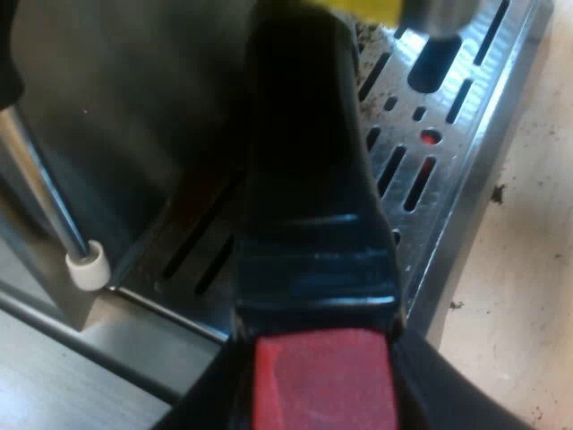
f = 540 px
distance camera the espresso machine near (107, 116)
7.1 inches
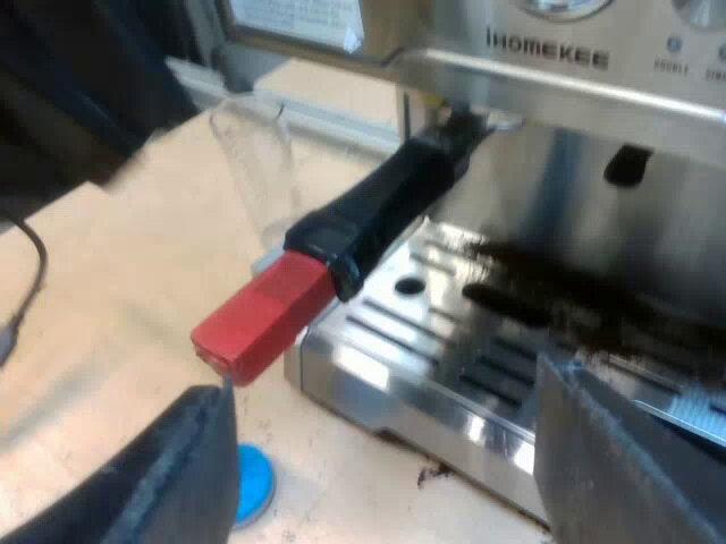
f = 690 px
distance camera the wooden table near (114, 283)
21.9 inches
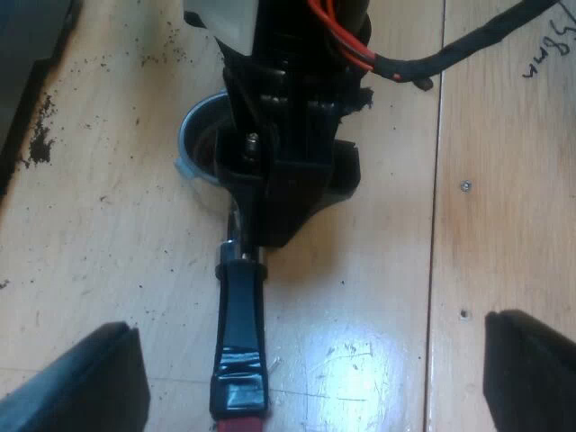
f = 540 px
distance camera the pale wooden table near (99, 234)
11.7 inches
